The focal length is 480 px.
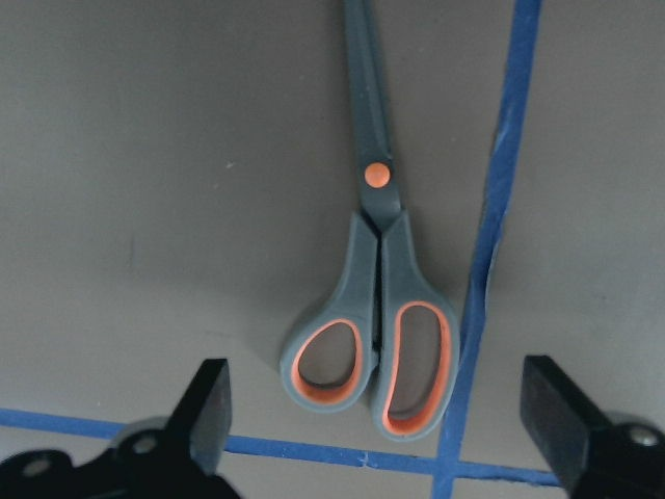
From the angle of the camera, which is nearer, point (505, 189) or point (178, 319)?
point (505, 189)

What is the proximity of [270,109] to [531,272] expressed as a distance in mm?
130

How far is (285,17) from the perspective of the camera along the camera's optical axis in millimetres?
191

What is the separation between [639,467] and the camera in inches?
3.64

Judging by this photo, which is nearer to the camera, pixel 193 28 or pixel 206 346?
pixel 193 28

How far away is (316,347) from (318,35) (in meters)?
0.133

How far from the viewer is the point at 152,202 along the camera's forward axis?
0.692ft

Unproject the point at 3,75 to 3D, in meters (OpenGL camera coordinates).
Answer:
(-0.143, 0.074, -0.204)

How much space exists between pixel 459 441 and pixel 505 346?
51mm

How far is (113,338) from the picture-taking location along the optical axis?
0.225 meters

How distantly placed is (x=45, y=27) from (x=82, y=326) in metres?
0.132

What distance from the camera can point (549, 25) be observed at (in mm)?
185

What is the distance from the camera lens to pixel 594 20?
0.183m

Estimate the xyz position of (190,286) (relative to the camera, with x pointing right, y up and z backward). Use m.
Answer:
(-0.066, -0.017, -0.218)

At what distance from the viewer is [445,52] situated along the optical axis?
0.190 meters

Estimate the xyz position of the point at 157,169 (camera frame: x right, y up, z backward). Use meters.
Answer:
(-0.078, 0.034, -0.208)

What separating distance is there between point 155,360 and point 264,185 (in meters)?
0.098

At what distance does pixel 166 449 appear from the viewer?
0.095 metres

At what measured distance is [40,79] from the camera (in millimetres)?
204

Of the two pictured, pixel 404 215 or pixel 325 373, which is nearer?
pixel 404 215

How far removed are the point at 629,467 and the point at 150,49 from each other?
0.210 metres
